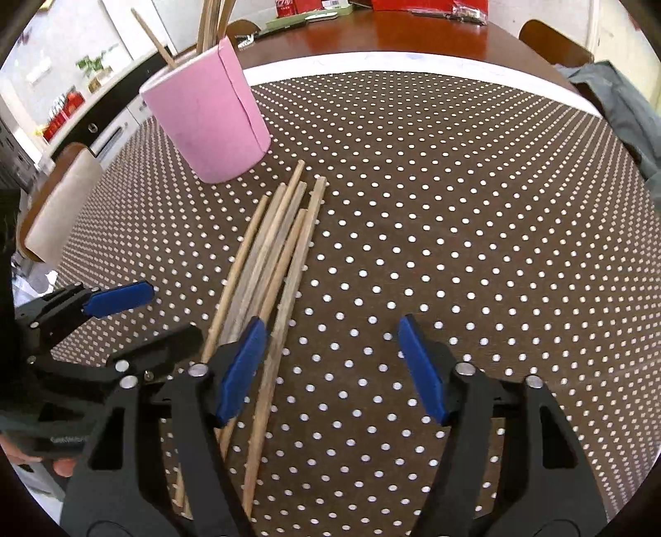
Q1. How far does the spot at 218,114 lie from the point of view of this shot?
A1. roughly 6.1 inches

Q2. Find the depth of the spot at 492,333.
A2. roughly 4.6 inches

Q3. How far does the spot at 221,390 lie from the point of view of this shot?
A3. roughly 2.6 inches

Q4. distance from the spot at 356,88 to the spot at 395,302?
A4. roughly 9.5 inches

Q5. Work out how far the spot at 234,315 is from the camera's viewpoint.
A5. roughly 5.8 inches

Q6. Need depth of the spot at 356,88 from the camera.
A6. roughly 9.6 inches

